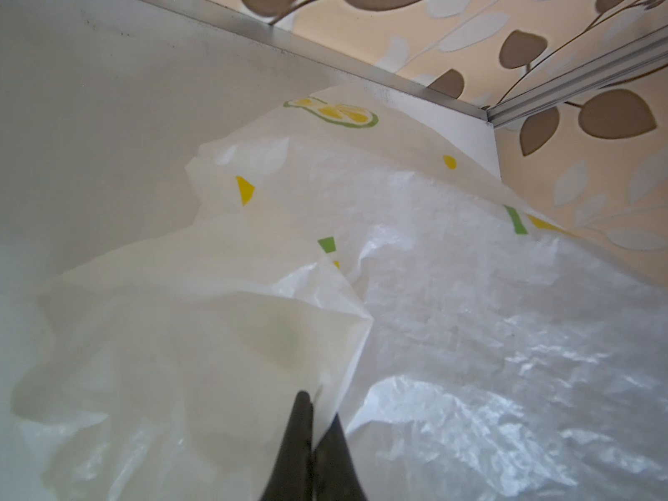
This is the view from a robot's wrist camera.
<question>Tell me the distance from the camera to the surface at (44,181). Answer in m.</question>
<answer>approximately 0.15 m</answer>
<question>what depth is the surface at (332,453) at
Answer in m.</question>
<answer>approximately 0.07 m</answer>
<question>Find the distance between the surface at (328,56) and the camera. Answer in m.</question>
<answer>approximately 0.31 m</answer>
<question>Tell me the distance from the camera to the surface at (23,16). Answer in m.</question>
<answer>approximately 0.15 m</answer>
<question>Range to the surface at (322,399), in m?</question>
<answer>approximately 0.08 m</answer>
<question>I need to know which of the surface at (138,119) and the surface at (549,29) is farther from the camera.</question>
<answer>the surface at (549,29)</answer>
